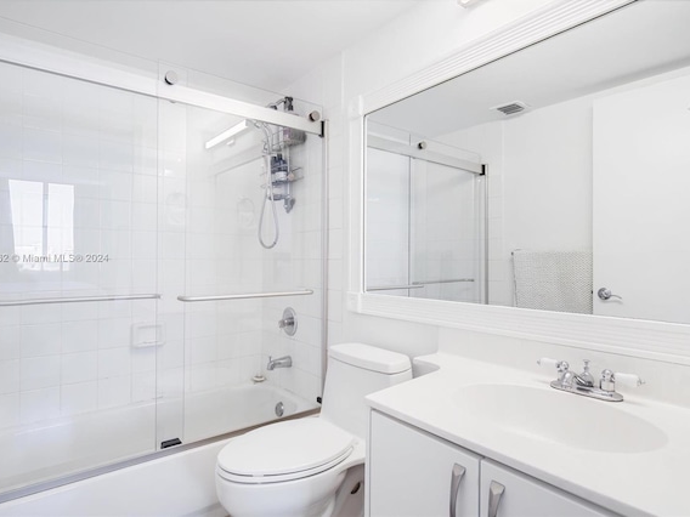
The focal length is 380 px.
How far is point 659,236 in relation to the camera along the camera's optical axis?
1.07m

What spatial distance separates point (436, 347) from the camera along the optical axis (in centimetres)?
162

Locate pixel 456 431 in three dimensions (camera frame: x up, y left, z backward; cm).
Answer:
(-40, -26, -88)

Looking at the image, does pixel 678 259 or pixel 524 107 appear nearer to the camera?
pixel 678 259

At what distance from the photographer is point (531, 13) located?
4.31 ft

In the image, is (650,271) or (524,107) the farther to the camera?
(524,107)

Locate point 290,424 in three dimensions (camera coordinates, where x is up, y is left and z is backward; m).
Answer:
(-0.73, 0.24, -1.68)

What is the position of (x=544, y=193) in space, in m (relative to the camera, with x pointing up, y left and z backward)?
(0.23, -0.69, -1.33)

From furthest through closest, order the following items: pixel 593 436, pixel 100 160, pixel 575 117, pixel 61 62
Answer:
1. pixel 100 160
2. pixel 61 62
3. pixel 575 117
4. pixel 593 436

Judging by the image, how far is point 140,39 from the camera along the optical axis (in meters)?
2.07

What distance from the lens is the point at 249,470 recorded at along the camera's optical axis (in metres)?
1.29

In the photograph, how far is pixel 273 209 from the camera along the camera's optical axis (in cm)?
216

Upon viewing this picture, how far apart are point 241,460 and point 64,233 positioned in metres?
1.27

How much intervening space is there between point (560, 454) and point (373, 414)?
47 cm

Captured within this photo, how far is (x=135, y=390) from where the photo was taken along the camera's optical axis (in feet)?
6.66

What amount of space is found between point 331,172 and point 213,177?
25.9 inches

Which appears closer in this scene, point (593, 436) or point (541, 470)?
point (541, 470)

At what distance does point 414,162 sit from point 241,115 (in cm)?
94

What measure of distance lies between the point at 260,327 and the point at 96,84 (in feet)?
4.58

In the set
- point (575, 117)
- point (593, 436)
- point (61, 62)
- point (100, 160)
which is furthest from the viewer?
point (100, 160)

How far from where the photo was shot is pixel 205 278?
1.93m

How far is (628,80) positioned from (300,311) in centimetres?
176

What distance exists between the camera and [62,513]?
1417mm
